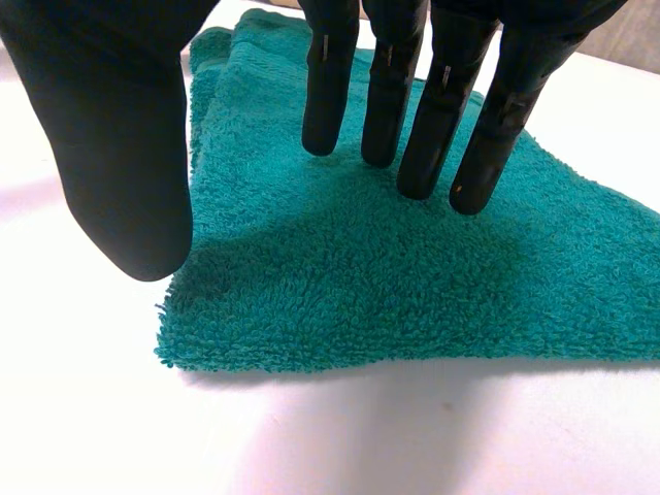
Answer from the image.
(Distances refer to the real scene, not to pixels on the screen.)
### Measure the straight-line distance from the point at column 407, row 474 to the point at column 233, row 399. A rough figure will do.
around 0.05 meters

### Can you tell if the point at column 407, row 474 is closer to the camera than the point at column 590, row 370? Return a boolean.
true

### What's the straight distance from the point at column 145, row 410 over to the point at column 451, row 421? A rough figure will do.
around 0.09 meters

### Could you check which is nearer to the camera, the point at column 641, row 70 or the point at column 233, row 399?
the point at column 233, row 399

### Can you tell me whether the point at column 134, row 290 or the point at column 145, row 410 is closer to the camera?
the point at column 145, row 410

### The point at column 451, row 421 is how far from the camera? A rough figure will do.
around 0.12 meters

